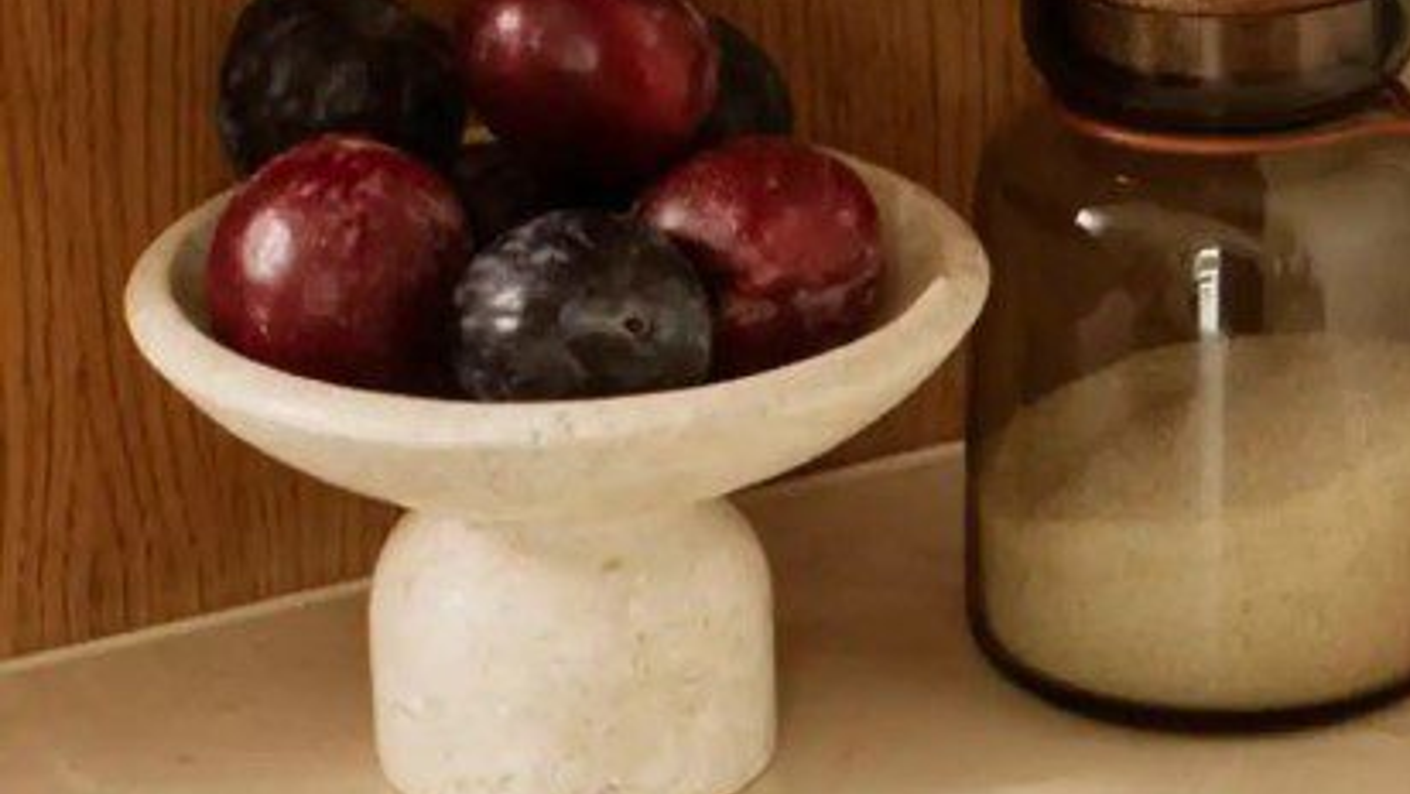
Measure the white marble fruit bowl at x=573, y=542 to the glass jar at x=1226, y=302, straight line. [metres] About 0.15 meters apart.
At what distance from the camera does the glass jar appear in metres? I'd estimate 1.61 meters.
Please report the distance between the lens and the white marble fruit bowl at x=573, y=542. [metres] Its depth is about 1.57 meters.
